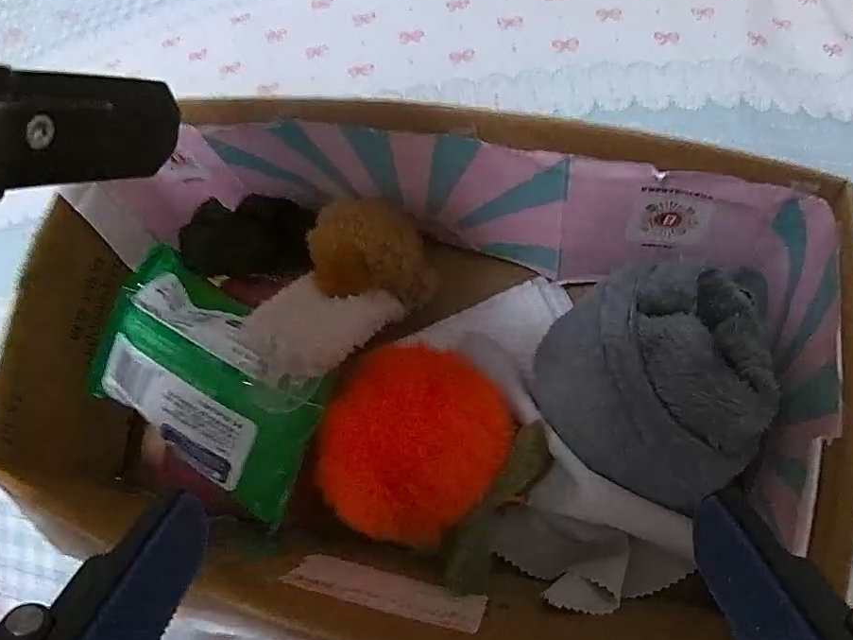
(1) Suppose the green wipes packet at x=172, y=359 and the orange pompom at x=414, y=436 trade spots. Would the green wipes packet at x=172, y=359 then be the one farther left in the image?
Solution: No
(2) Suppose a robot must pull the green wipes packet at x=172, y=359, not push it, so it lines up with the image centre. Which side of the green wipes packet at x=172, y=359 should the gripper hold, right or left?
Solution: Right
